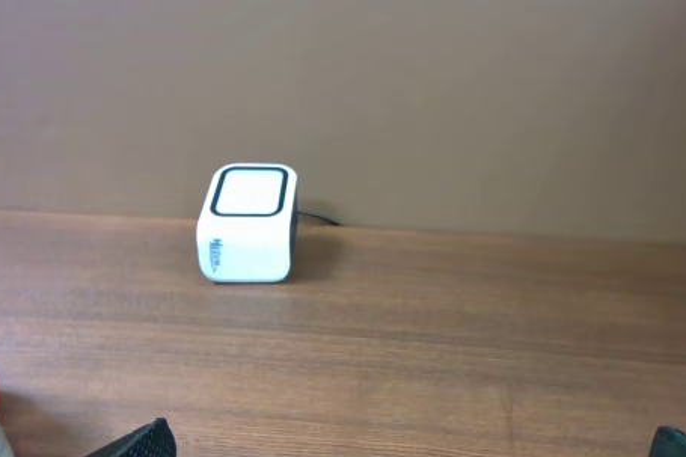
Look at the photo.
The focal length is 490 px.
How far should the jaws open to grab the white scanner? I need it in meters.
About 0.094 m.
